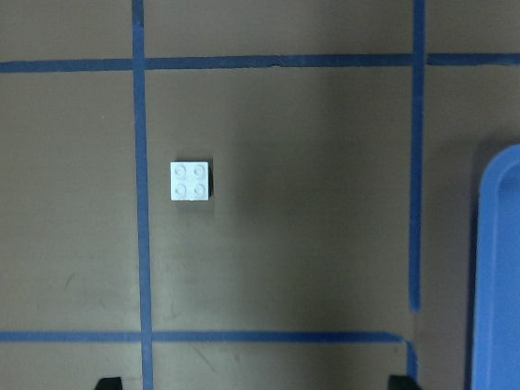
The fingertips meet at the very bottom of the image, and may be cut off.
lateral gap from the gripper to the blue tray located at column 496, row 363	23.0 centimetres right.
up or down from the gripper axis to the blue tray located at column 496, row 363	Down.
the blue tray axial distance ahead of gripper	21.9 centimetres.
